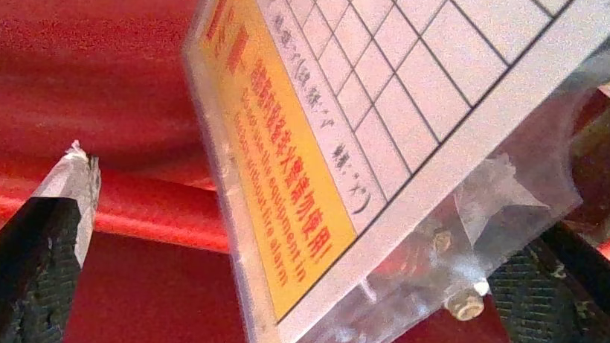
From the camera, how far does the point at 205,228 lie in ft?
0.609

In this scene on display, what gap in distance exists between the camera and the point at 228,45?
0.499 feet

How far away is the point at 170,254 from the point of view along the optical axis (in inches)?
10.44

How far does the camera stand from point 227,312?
263 millimetres

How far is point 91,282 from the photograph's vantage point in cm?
23.3

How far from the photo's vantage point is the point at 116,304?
9.12 inches

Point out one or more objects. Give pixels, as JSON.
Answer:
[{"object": "inspection card", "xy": [358, 111]}]

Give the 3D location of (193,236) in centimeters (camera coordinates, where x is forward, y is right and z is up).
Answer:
(18.8, -4.4, -2.6)

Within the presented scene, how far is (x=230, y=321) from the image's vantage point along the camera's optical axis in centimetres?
26.1

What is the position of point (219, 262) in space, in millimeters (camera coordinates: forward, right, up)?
(279, -50, -53)

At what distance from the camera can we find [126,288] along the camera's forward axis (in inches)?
9.43
